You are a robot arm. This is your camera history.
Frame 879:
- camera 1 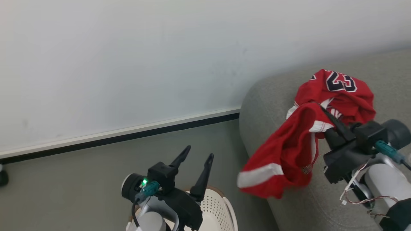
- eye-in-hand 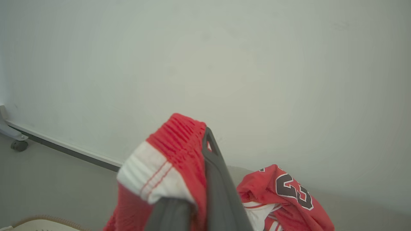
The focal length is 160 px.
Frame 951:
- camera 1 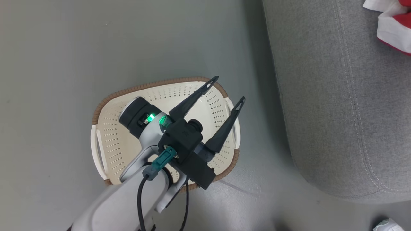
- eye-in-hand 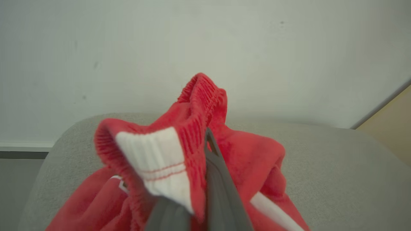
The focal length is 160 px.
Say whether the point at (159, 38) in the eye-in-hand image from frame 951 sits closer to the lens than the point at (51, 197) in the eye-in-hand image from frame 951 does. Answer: no
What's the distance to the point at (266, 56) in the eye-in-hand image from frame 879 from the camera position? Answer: Approximately 50.6 cm.
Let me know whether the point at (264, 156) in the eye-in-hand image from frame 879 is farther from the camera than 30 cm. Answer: yes
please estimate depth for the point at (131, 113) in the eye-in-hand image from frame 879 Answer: The point at (131, 113) in the eye-in-hand image from frame 879 sits about 65.8 cm away.
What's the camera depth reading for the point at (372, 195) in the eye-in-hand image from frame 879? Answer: Estimated at 60.0 cm.
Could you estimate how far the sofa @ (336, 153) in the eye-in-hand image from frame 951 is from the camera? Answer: Estimated at 30.6 cm.
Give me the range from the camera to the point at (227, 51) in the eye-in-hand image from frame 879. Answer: Roughly 52.0 cm.
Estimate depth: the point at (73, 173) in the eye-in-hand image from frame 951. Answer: Somewhere near 16.3 cm.
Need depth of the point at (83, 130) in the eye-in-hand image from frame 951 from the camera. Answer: 20.5 cm, roughly.
